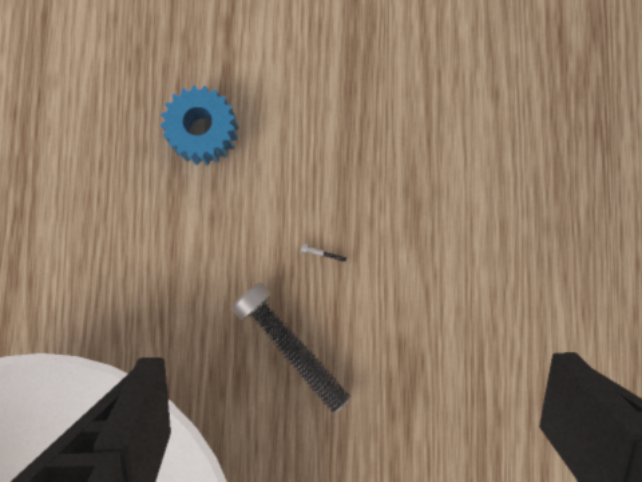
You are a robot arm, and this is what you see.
the bolt located at 292,347 camera range - 0.23 m
the gear located at 194,111 depth value - 0.24 m
the spot at pixel 435,114 distance from lens - 0.26 m
the spot at pixel 515,28 range from camera - 0.26 m
the spot at pixel 258,68 camera range - 0.25 m
the spot at pixel 395,81 distance from lens - 0.26 m
camera depth of the spot at pixel 300,142 - 0.25 m
